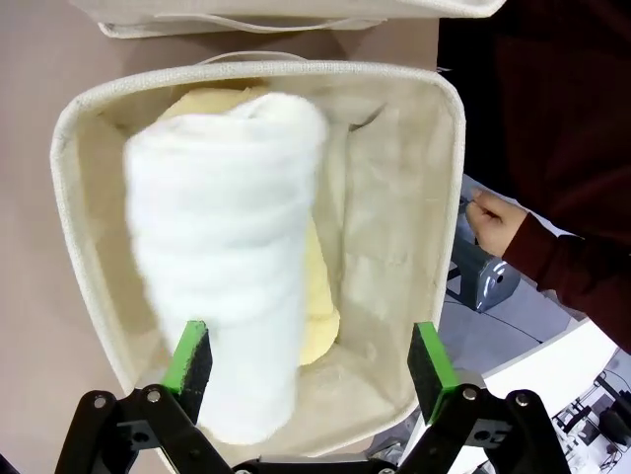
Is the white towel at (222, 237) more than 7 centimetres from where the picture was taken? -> Yes
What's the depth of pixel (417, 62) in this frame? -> 28.8 centimetres
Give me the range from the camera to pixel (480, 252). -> 124.7 centimetres
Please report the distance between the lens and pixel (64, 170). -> 12.7 centimetres
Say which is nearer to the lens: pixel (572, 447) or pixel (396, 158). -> Pixel (396, 158)
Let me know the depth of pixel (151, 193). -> 13.7 centimetres
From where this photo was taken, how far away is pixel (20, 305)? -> 24.1 centimetres
